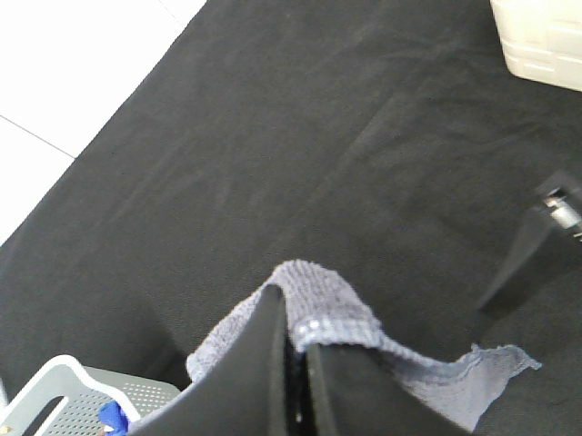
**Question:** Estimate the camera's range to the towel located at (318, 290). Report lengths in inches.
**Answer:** 4.2 in.

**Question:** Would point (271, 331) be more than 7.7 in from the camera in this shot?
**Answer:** No.

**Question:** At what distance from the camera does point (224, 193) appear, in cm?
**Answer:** 78.8 cm.

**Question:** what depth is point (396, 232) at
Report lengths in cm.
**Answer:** 60.9 cm.

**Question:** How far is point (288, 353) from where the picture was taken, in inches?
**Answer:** 3.8 in.

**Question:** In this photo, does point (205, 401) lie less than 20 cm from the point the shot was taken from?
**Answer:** Yes.

